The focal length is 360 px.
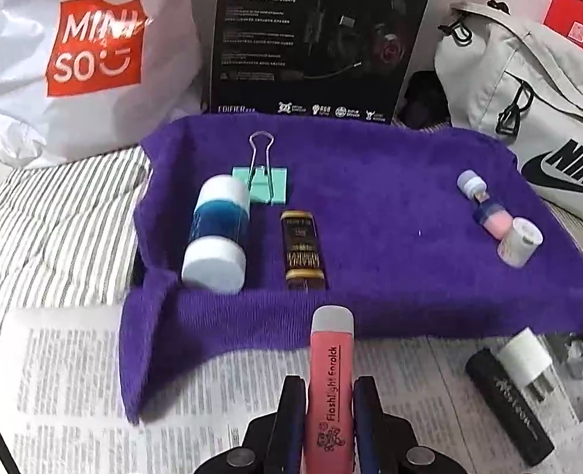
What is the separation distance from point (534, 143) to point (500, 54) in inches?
4.13

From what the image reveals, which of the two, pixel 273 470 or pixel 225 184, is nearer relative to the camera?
pixel 273 470

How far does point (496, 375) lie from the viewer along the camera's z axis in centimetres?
17.7

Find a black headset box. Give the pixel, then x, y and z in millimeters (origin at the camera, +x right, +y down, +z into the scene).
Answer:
(322,21), at (25, -220, 320)

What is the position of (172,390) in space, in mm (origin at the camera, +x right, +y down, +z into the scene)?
(-63, 76, 168)

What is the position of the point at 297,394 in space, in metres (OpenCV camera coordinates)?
(0.001, 0.048, 0.104)

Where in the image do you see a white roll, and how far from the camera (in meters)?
(520, 239), 0.244 meters

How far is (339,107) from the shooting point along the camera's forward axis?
0.393 metres

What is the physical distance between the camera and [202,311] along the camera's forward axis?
0.166 metres

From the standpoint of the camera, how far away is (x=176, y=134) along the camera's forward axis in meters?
0.287

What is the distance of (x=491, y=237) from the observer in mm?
284

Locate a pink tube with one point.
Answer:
[329,417]

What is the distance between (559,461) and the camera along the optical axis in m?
0.142

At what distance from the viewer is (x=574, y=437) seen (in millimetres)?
154

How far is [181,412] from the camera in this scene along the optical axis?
0.161 meters

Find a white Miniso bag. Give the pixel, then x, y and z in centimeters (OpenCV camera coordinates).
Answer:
(92, 33), at (-16.2, -17.0, 22.7)

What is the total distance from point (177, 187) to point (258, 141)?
9.9 centimetres

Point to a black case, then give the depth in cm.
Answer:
[508,411], 16.2 cm

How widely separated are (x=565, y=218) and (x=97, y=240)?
48.5cm

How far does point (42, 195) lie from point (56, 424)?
220 mm

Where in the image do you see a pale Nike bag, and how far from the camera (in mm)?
[570,145], 303 mm

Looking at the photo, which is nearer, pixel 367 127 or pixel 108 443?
pixel 108 443
